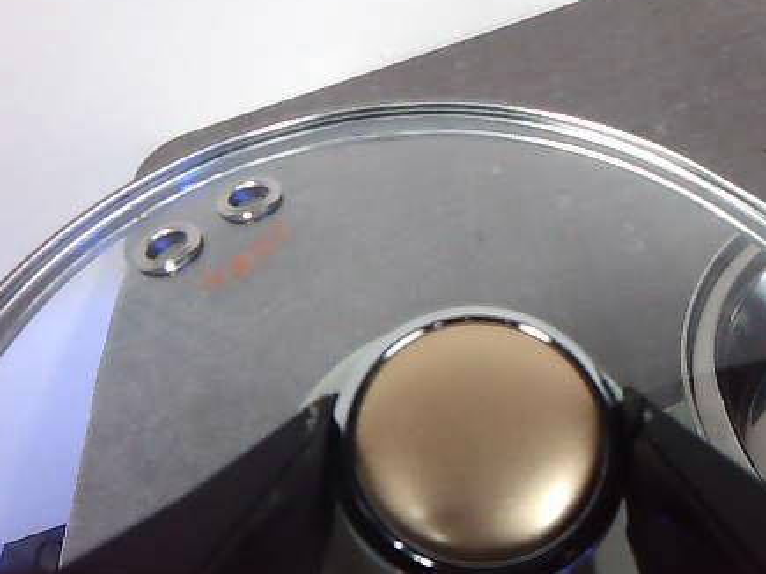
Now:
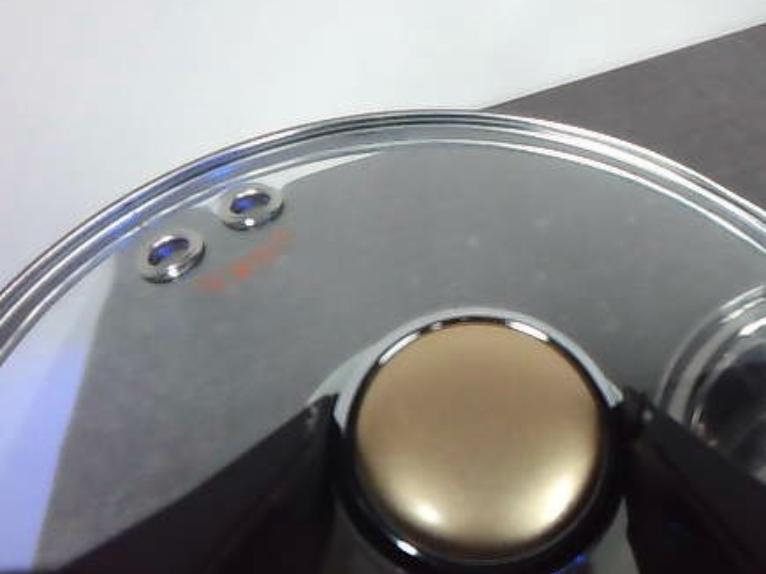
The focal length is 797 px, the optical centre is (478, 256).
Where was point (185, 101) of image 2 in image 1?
[196, 29]
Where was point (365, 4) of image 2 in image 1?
out of view
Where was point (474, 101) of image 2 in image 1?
[490, 20]
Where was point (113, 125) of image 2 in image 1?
[125, 57]
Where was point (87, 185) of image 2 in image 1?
[103, 120]
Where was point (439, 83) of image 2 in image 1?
[455, 2]
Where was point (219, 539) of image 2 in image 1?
on the gripper
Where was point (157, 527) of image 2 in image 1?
on the gripper
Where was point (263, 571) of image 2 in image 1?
on the gripper
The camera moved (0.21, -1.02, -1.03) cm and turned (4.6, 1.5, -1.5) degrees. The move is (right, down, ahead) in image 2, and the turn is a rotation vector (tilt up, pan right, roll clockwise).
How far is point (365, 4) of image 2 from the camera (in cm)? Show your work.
Same point in image 1: out of view, so can't triangulate
Estimated depth ≈ 76.5 cm
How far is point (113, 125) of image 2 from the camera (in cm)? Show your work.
Same point in image 1: (125, 57)
Lens distortion: small
Without the rotation = (125, 57) rotated by (-4.6, -1.5, 1.5) degrees = (111, 113)
Disparity in y = 113 - 125 = -12 px
Pixels from centre = 113 - 256 = -143 px
Depth = (focal length * move down - pixels from centre * move ahead) / disparity = (797 * (-1.02) - (-143) * (-1.03)) / (-12) = (-812.94 - 147.29) / (-12) = -960.23 / (-12) = 80.0 cm
